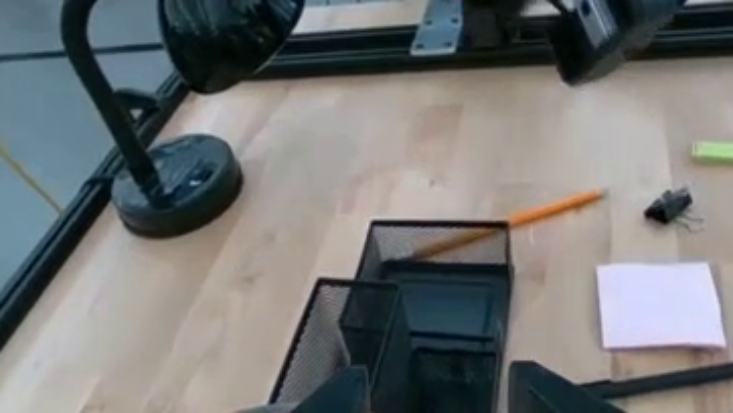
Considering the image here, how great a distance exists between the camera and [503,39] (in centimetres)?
71.4

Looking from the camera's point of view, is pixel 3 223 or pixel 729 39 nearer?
pixel 729 39

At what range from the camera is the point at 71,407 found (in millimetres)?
481

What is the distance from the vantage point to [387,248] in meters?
0.510

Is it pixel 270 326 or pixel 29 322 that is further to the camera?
pixel 29 322

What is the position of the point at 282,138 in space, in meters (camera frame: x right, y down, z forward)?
(-0.088, -0.069, 0.699)

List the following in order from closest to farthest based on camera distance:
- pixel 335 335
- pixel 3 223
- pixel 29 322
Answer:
1. pixel 335 335
2. pixel 29 322
3. pixel 3 223

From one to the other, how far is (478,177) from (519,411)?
1.649 ft

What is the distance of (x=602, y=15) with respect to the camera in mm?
237

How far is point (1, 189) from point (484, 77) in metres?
2.269

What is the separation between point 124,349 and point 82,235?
17.2cm

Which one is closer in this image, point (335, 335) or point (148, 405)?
point (335, 335)

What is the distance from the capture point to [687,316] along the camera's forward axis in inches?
16.90

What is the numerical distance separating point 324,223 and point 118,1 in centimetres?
351.6

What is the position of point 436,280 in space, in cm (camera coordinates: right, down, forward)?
(5.4, 5.8, 50.2)

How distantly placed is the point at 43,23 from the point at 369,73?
3417mm

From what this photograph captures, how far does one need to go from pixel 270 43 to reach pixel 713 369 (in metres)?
0.396

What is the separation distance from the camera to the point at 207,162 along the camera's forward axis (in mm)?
643

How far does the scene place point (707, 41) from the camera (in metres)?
0.652

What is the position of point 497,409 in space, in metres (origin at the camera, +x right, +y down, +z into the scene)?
(0.083, 0.130, 0.408)

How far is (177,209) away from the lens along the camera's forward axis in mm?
603

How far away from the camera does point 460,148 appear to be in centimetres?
62.5

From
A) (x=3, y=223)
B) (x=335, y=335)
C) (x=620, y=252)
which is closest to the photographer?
(x=335, y=335)
